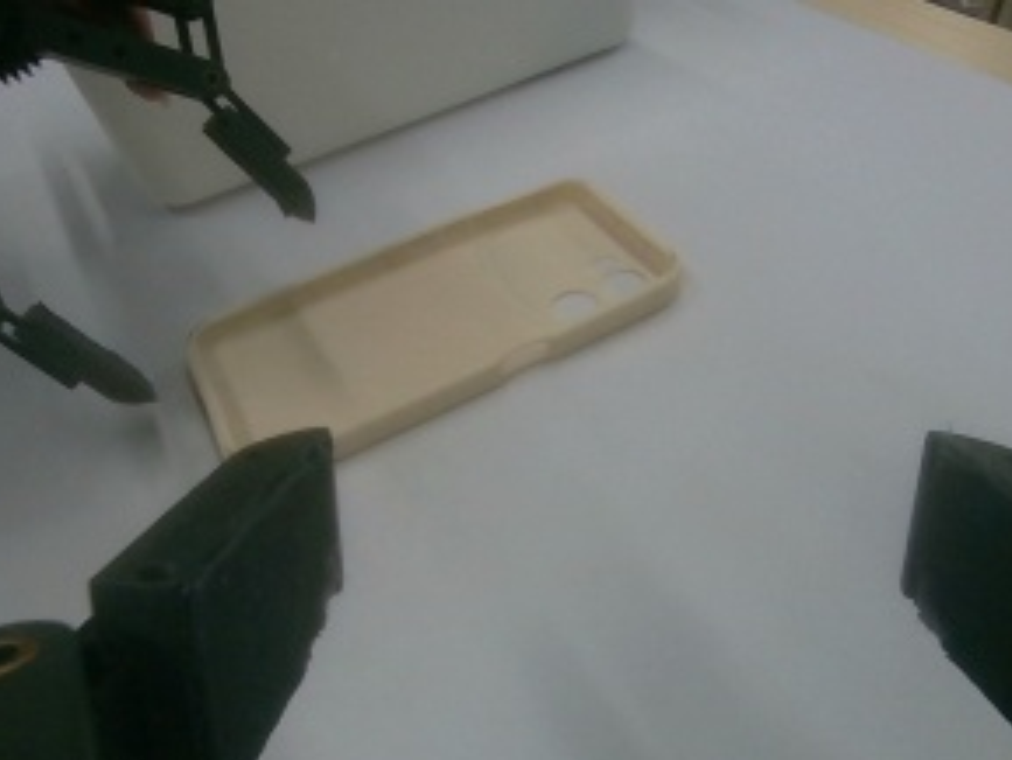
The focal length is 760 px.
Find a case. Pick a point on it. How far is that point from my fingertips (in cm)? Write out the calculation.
Where the fingertips would meet: pixel (612, 464), depth ≈ 11.2 cm
Case: pixel (432, 316), depth ≈ 27.8 cm
Forward = object depth - fingertip depth = 27.8 - 11.2 = 16.6 cm
Right of the fingertips ≈ -5.2 cm
Down from the fingertips ≈ -4.4 cm
Total distance = sqrt(forward^2 + right^2 + down^2) = sqrt(16.6^2 + (-5.2)^2 + (-4.4)^2) = 17.9 cm
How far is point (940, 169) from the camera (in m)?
0.317
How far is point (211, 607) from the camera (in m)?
0.066
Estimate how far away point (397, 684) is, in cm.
19.1
